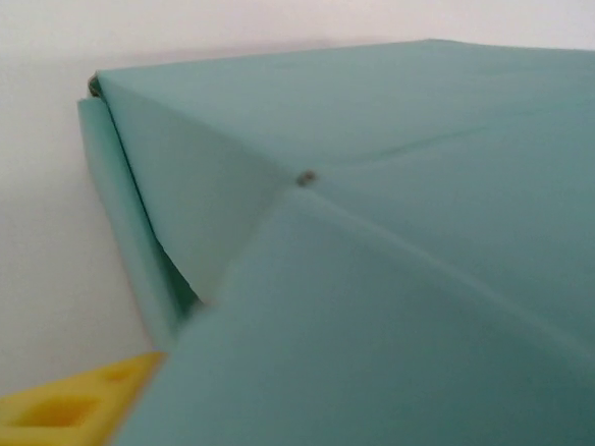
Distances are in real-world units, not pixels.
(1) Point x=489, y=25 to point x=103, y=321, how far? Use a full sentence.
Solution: The distance of point x=489, y=25 from point x=103, y=321 is about 0.298 metres.
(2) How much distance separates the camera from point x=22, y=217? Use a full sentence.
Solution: The camera sees point x=22, y=217 at a depth of 0.125 metres.
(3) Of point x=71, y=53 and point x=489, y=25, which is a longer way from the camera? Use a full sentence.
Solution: Measured from the camera, the farther of point x=71, y=53 and point x=489, y=25 is point x=489, y=25.
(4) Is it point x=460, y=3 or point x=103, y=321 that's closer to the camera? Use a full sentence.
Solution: Depth-wise, of point x=460, y=3 and point x=103, y=321, the nearer is point x=103, y=321.
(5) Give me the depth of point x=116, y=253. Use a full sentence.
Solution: Point x=116, y=253 sits 0.135 metres from the camera.
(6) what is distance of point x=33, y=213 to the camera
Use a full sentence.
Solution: The camera is separated from point x=33, y=213 by 0.127 metres.
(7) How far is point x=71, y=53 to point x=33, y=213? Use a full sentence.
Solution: The Euclidean distance from point x=71, y=53 to point x=33, y=213 measures 0.063 metres.
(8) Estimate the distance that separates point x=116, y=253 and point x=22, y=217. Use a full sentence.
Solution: In the real scene, point x=116, y=253 and point x=22, y=217 are separated by 0.031 metres, point to point.
